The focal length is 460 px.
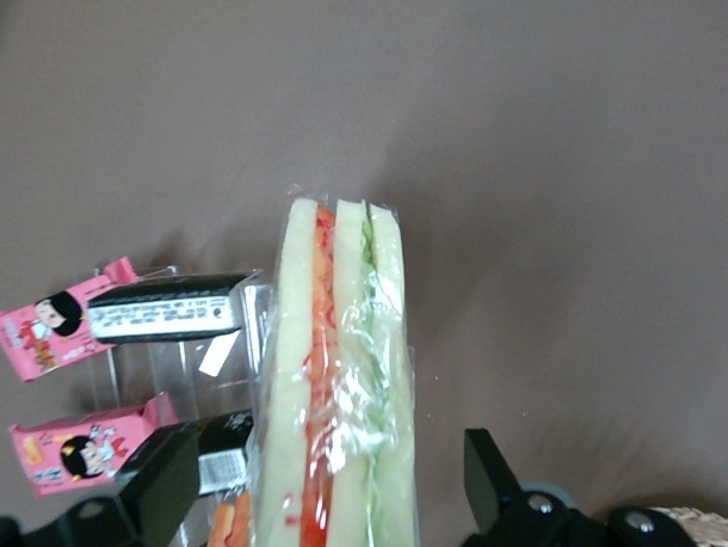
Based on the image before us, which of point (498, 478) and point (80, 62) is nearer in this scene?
point (498, 478)

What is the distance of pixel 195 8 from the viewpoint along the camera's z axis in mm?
346

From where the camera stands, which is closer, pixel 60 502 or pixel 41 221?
pixel 41 221

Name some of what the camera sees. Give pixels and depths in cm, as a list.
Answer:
- sandwich (335, 407): 15.1 cm

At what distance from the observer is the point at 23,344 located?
31.8 centimetres

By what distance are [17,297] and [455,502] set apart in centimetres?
41.0

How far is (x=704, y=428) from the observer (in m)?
0.381

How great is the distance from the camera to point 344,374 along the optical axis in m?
0.159

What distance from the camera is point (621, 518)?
0.090m

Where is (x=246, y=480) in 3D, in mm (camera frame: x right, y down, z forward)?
(-63, 111, 244)

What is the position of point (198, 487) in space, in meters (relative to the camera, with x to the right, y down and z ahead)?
(-0.051, 0.066, 0.141)

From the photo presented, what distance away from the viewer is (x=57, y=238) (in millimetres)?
373

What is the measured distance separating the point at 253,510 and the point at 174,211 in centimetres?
28.4

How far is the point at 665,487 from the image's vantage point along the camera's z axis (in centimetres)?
39.0

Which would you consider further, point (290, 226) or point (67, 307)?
point (67, 307)

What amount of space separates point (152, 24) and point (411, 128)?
213 millimetres

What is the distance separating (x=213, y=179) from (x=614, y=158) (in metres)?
0.314

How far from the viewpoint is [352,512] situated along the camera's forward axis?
13.5 cm
